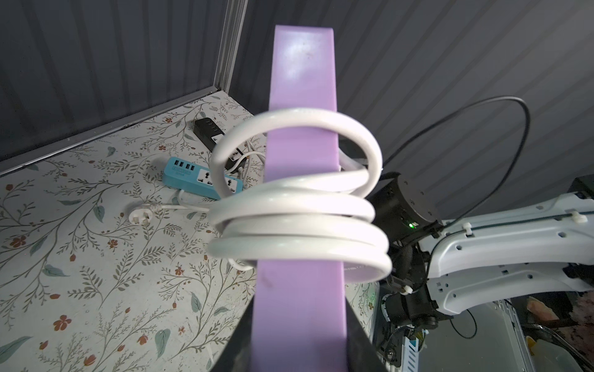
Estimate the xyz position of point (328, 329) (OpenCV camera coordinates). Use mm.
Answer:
(10, 44, 68)

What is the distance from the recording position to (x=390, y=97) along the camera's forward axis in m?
0.54

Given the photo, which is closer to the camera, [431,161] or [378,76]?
[378,76]

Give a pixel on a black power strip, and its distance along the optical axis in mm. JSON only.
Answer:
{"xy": [209, 135], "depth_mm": 532}

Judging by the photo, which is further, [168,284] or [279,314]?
[168,284]

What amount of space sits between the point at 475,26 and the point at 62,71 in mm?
770

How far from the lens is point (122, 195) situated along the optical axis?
0.39 m

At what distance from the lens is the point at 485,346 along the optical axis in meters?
0.60

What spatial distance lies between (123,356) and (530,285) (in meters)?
0.58

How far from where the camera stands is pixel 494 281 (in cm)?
33.0

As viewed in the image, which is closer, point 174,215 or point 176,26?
point 174,215

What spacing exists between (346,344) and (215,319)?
1.199ft

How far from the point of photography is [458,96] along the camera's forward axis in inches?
19.11

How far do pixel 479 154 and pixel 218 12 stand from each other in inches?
30.09

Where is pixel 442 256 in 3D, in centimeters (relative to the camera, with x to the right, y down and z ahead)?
(19.5, 8.8, 27.9)

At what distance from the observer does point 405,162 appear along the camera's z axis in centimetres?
61.7

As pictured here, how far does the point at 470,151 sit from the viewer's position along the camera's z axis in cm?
53.2

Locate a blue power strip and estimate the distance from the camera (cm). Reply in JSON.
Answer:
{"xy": [199, 180], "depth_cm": 44.0}

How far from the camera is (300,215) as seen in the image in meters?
0.07
